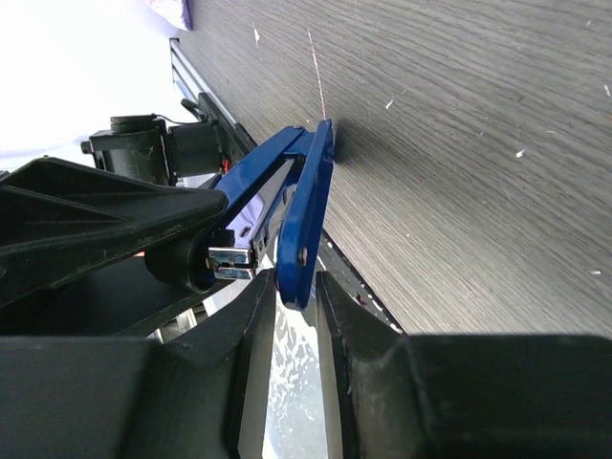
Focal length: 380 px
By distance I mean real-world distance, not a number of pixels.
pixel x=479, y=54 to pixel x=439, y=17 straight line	1 inch.
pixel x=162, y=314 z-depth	6 inches.
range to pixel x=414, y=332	9 inches.
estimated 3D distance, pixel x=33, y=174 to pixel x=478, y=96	7 inches.
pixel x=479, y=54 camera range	6 inches.
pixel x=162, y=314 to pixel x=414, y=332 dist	6 inches.
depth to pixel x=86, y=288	6 inches.
